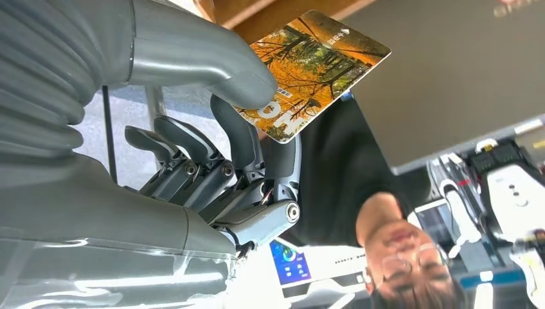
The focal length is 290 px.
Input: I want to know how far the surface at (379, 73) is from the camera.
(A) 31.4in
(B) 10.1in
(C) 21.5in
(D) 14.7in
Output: B
